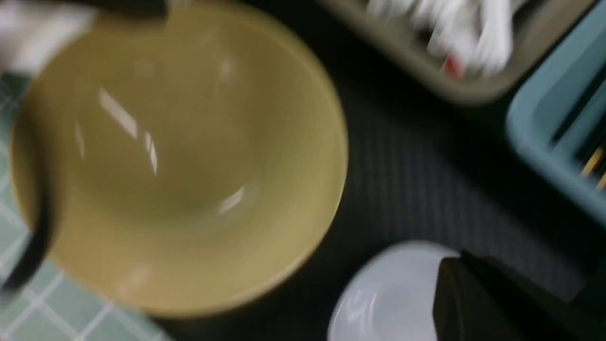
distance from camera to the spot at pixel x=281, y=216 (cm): 31.5
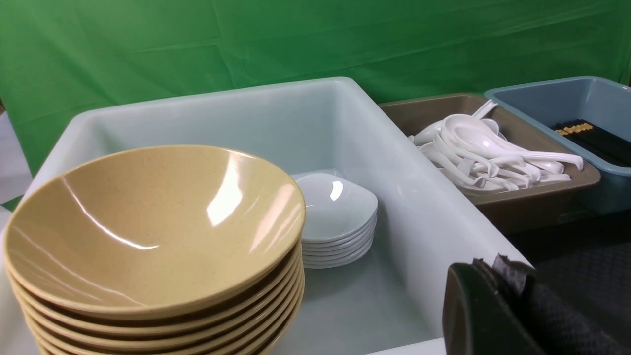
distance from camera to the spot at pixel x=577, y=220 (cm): 58.3
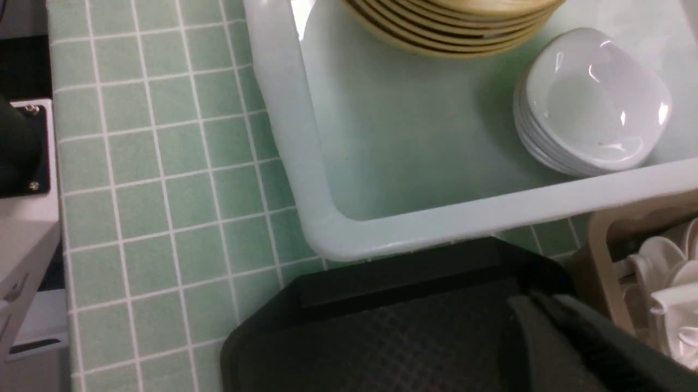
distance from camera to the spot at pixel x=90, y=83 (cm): 44.1
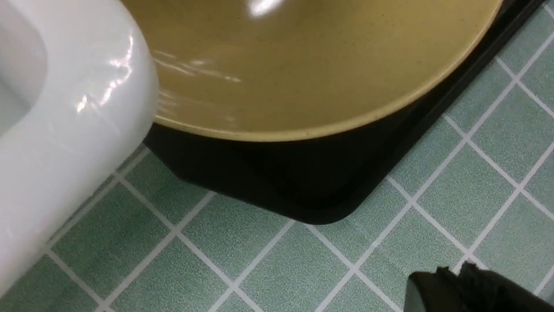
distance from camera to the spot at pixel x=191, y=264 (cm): 25.2
